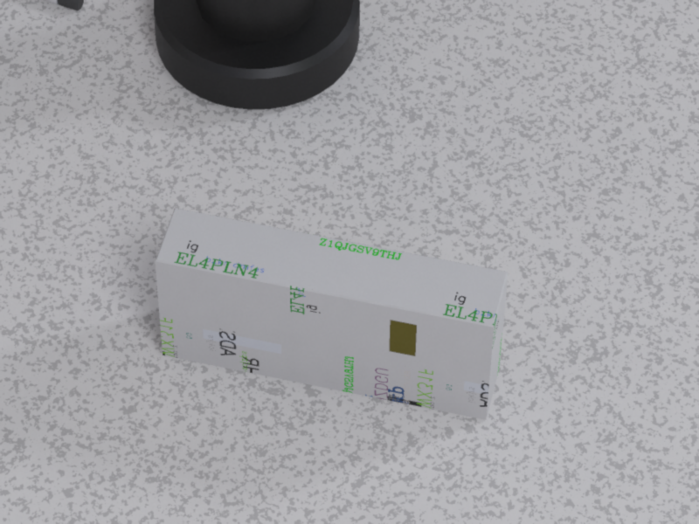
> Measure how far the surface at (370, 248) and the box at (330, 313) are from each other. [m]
0.04 meters
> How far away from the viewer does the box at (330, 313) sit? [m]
1.40 meters
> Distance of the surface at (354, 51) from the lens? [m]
1.59 meters
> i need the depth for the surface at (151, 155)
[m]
1.55 meters
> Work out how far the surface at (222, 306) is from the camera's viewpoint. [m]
1.42 meters
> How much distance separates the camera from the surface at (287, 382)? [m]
1.45 meters
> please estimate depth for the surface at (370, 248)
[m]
1.40 meters
